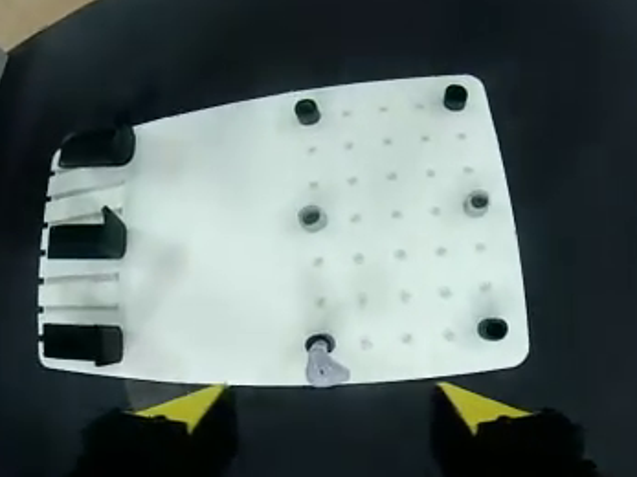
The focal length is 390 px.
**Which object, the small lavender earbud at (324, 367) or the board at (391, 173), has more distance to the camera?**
The board, it's more distant.

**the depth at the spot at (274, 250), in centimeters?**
The depth is 19.3 cm.

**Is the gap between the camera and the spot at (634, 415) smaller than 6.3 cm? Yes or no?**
No

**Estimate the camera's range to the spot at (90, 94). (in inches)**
The depth is 10.1 in.

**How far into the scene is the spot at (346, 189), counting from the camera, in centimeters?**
Maybe 19.3 cm.

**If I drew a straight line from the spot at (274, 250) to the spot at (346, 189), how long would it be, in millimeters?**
My estimate is 47 mm.

